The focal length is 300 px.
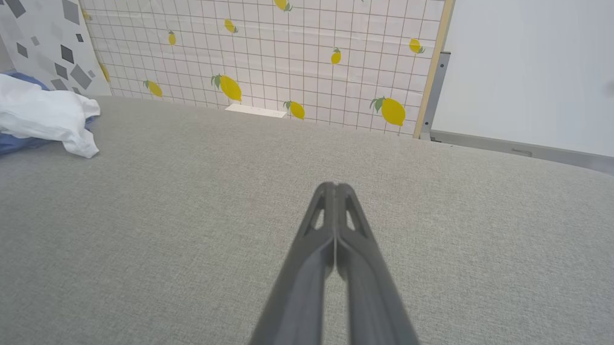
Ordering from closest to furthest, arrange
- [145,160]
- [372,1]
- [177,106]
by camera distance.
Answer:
[145,160], [177,106], [372,1]

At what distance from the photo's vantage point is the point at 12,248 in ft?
0.97

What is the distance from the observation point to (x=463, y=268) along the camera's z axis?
0.27 metres

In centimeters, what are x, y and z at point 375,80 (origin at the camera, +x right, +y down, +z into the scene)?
(21.7, -29.1, 92.6)

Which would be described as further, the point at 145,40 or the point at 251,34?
the point at 145,40

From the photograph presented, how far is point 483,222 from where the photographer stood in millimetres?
318

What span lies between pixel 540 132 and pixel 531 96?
0.486 feet

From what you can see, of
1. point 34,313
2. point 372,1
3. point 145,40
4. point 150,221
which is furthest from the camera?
point 145,40

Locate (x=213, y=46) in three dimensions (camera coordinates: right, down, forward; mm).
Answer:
(-319, -432, 1027)

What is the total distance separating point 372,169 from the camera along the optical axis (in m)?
0.40

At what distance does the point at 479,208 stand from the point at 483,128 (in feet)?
2.96

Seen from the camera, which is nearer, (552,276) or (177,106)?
(552,276)

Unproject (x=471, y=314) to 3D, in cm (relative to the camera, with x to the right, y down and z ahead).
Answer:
(13.4, 11.5, 23.6)

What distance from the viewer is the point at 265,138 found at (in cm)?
46.6

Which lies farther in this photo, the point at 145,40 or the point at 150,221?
the point at 145,40

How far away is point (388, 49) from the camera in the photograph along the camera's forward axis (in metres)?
0.86

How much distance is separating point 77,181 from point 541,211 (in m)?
0.56

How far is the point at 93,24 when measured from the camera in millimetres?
1113

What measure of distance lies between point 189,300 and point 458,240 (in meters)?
0.26

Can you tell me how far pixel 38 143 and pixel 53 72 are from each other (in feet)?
3.91

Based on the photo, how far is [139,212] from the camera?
32.8cm

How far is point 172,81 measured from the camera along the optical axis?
1.15 m

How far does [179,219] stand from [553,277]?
14.54 inches
